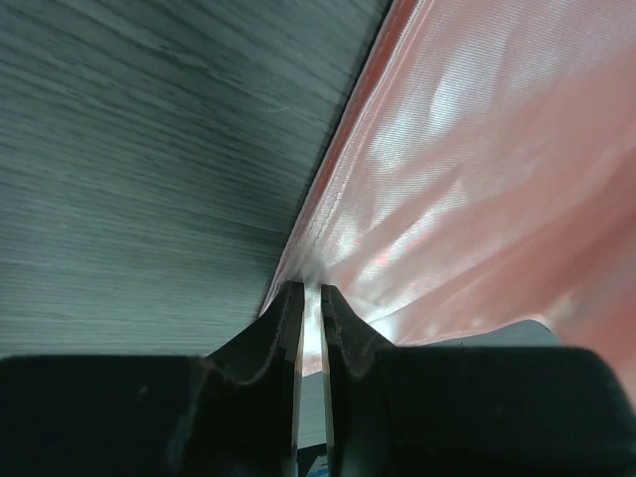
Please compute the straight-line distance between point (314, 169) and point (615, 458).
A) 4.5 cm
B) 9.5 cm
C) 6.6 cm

B) 9.5 cm

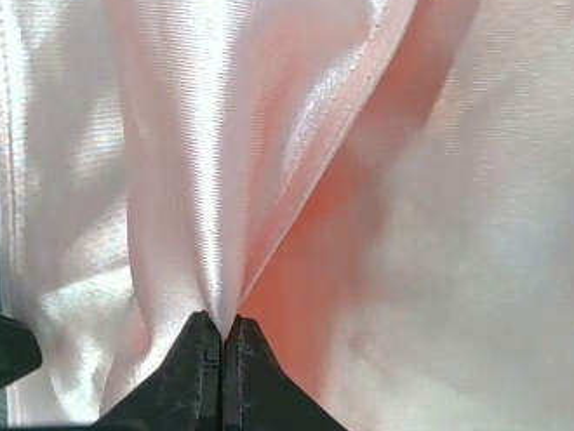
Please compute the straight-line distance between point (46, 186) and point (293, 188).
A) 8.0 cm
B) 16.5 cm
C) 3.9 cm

A) 8.0 cm

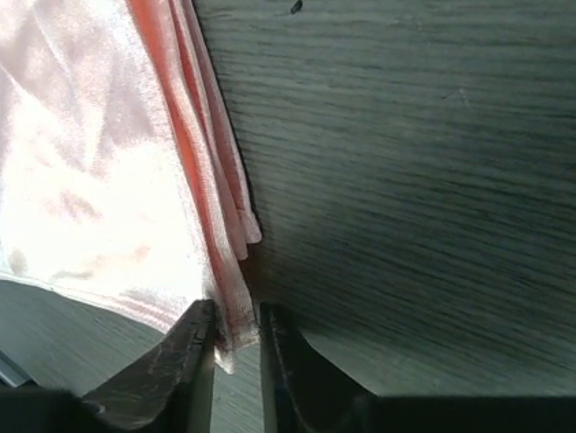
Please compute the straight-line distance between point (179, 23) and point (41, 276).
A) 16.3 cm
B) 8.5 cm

A) 16.3 cm

